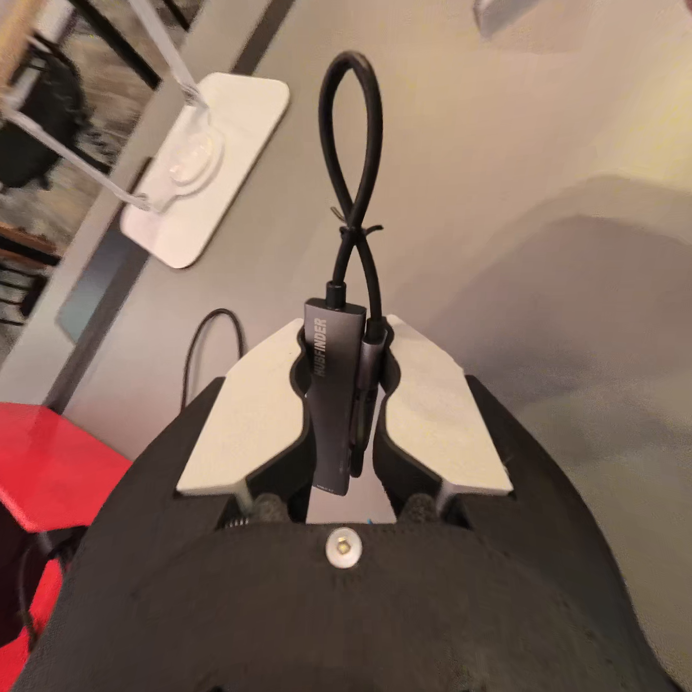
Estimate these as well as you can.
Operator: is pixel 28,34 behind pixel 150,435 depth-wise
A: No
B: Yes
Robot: A: No
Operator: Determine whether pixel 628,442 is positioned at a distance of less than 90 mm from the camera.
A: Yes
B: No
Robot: B: No
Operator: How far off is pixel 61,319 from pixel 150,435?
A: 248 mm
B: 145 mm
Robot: A: 248 mm
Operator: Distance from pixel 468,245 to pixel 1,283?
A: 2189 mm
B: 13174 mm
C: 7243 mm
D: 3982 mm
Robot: A: 2189 mm
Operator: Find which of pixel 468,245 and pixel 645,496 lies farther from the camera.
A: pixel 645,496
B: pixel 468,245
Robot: B: pixel 468,245
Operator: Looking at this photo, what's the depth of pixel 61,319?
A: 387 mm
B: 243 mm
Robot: A: 387 mm
